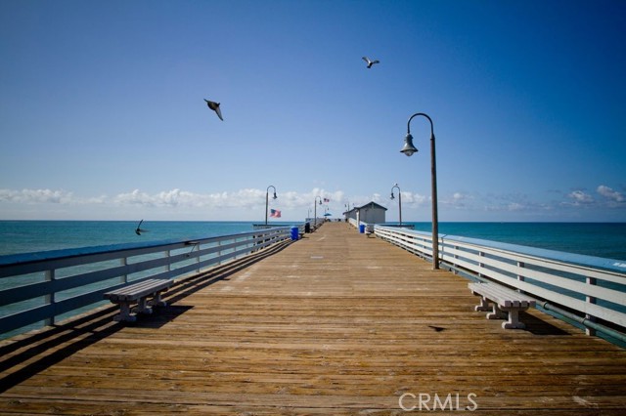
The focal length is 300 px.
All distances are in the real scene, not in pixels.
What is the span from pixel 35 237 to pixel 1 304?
3760 inches

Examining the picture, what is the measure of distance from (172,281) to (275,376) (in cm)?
380

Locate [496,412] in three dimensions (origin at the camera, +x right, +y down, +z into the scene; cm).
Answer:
(167, 187, 271)

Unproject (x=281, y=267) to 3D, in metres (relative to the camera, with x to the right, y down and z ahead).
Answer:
(-1.15, 2.14, 10.80)

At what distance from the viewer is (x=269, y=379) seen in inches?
128

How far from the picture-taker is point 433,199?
9914 millimetres

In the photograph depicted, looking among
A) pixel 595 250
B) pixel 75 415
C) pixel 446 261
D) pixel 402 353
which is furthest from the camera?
pixel 595 250

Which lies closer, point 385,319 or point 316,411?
point 316,411

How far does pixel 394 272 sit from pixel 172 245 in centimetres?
659

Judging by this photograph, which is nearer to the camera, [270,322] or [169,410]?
[169,410]

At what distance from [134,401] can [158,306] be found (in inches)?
126

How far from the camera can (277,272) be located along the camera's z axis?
380 inches

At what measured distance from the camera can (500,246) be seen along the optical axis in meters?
6.71

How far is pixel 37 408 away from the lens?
276 centimetres

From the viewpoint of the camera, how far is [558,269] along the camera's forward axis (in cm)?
488

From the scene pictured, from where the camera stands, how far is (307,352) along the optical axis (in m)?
3.90

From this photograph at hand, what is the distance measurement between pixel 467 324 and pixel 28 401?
5609 mm

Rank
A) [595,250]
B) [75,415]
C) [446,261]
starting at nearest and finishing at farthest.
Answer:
1. [75,415]
2. [446,261]
3. [595,250]

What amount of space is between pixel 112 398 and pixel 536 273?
6.56m

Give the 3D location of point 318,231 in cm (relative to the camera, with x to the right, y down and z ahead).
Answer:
(64, 287, 3566)

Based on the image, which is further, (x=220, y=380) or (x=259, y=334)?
(x=259, y=334)

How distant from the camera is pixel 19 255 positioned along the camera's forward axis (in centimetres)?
411

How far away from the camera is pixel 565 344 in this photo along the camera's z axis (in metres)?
4.11
